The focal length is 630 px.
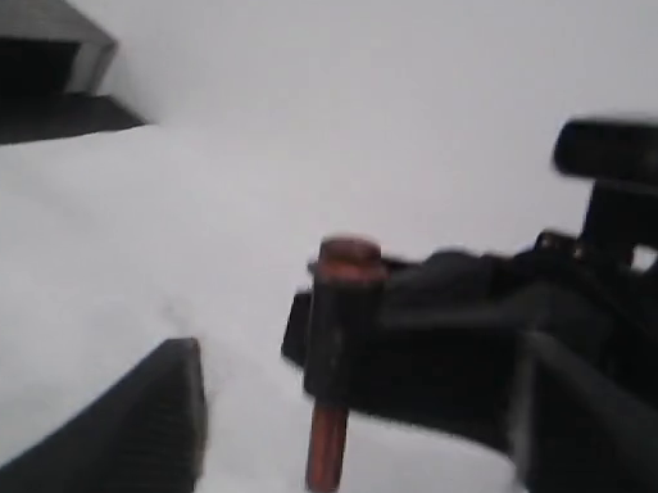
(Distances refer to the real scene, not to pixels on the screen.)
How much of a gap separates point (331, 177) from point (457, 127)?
0.451 feet

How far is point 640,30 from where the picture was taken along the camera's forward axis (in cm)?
48.3

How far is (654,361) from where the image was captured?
0.547 feet

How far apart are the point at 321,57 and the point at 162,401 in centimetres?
58.1

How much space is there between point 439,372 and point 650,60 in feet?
1.436

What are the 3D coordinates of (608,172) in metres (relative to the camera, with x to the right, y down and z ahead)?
(0.086, -0.023, 0.192)

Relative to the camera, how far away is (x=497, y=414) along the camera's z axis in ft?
0.507

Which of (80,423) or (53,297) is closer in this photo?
(80,423)

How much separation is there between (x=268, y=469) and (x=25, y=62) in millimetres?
440

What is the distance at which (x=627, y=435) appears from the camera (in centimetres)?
8.2

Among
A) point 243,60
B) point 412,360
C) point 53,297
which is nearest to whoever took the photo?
point 412,360

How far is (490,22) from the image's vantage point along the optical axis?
54.4cm

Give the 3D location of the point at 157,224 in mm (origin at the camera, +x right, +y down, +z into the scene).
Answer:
(-126, -17, 469)

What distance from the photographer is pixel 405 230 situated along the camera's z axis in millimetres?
621

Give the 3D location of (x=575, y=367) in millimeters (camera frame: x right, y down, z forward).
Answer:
(39, 19, 100)

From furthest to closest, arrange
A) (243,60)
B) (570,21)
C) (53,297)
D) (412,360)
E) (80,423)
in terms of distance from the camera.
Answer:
(243,60) > (570,21) > (53,297) > (412,360) > (80,423)

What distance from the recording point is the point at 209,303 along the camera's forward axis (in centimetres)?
43.7

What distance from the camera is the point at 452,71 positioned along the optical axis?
0.574 m

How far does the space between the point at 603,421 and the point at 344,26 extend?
1.917 feet

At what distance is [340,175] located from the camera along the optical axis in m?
0.654

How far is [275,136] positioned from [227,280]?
246 millimetres

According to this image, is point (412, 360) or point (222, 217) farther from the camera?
point (222, 217)
